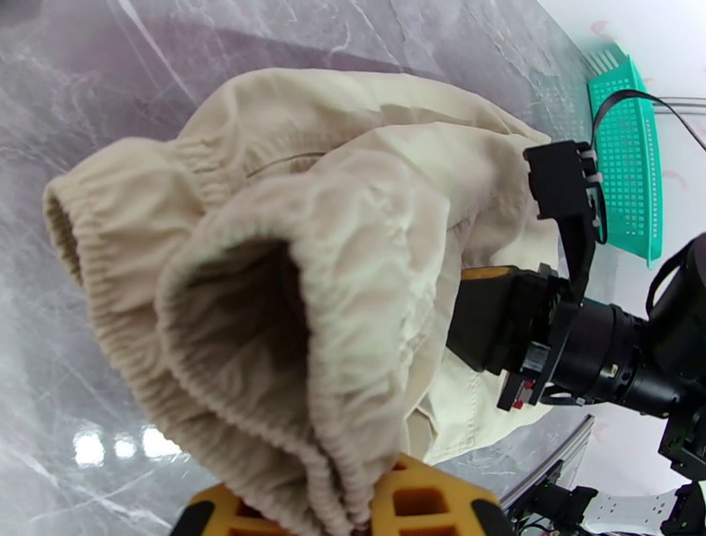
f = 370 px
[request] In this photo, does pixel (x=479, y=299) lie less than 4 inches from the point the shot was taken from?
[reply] No
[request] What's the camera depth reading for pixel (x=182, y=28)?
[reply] 5.7 inches
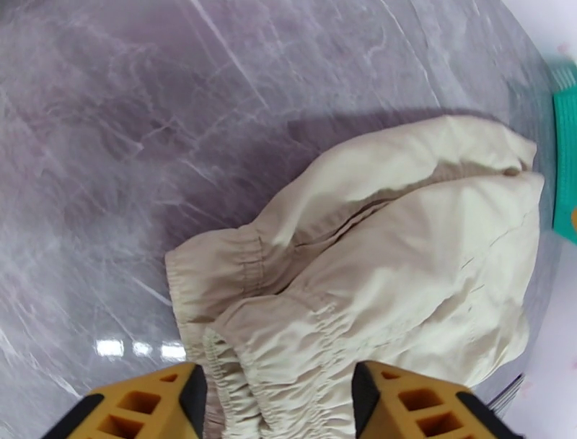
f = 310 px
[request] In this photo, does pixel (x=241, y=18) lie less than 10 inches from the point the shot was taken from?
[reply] Yes
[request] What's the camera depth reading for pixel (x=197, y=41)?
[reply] 5.2 inches
